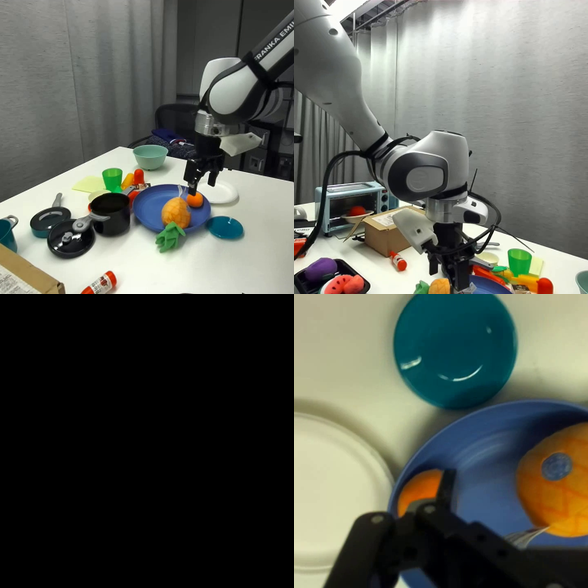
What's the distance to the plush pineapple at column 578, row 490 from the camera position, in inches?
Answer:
8.6 inches
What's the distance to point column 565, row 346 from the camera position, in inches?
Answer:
9.6 inches
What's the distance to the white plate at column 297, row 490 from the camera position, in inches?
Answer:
11.9 inches
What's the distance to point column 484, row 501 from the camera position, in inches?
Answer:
11.9 inches
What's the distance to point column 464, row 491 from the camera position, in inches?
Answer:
11.7 inches
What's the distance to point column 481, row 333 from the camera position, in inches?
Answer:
9.3 inches
